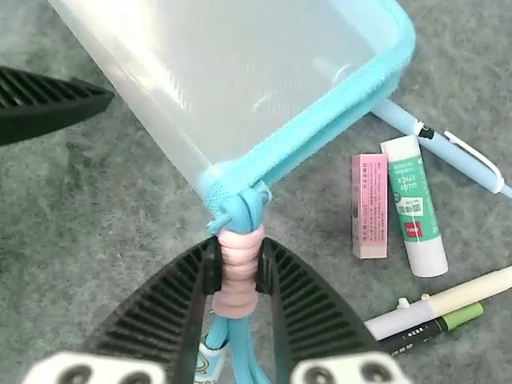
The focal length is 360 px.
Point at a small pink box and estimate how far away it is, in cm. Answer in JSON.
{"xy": [370, 205], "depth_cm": 20.2}
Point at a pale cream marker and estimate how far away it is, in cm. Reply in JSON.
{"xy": [456, 300], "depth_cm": 21.4}
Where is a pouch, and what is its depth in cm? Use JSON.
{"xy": [241, 72], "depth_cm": 18.2}
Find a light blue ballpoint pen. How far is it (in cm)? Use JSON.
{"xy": [444, 144], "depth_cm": 21.3}
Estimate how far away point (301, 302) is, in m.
0.10
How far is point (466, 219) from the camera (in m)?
0.22
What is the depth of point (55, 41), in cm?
20.0
